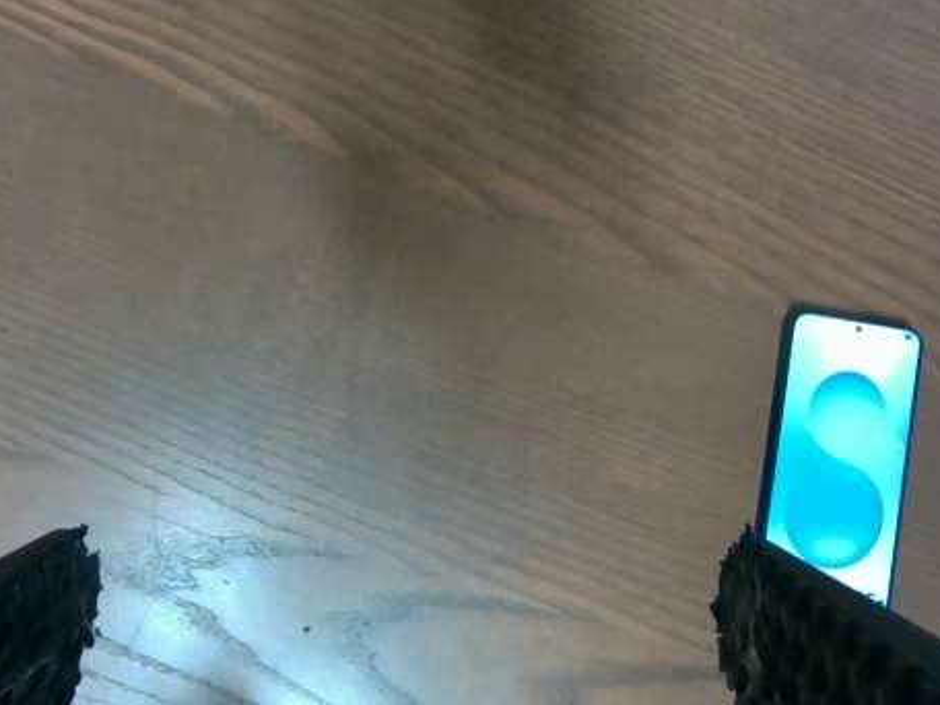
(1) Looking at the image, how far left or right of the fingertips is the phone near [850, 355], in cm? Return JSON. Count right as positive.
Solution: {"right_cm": 22.7}
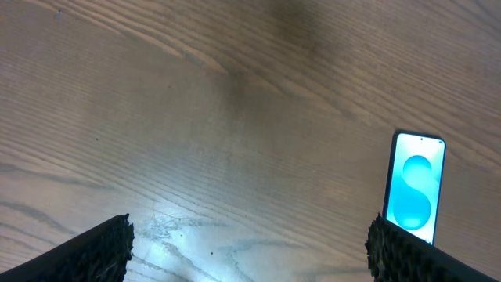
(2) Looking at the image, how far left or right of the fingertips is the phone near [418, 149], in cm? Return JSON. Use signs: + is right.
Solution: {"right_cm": 22.7}
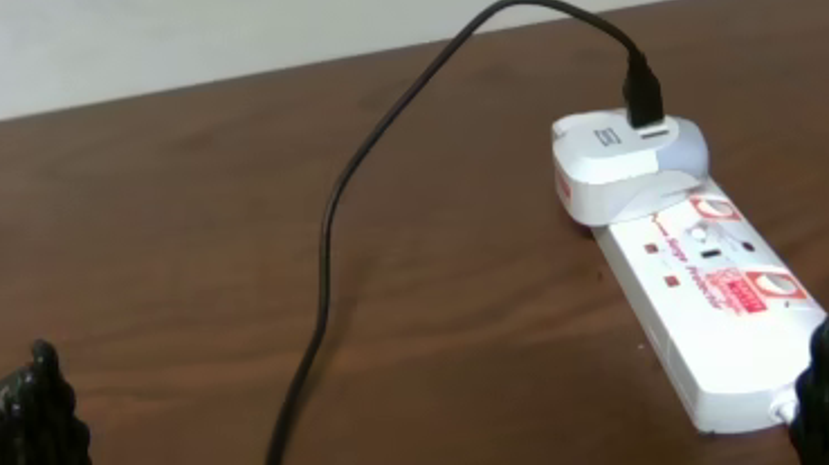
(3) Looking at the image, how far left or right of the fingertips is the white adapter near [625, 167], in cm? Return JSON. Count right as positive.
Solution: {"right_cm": 9.0}
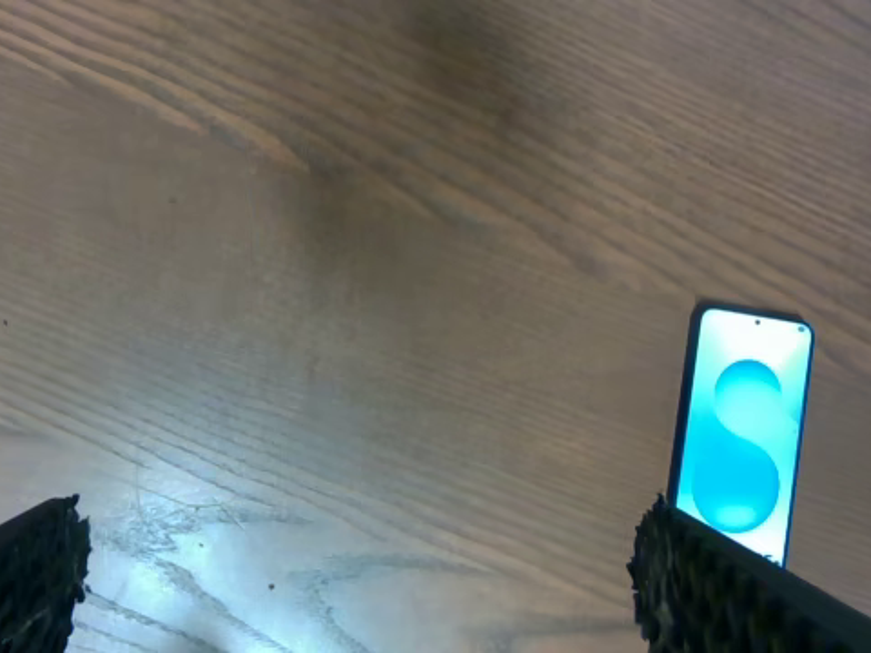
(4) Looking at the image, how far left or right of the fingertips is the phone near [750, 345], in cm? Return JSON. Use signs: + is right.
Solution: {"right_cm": 22.7}
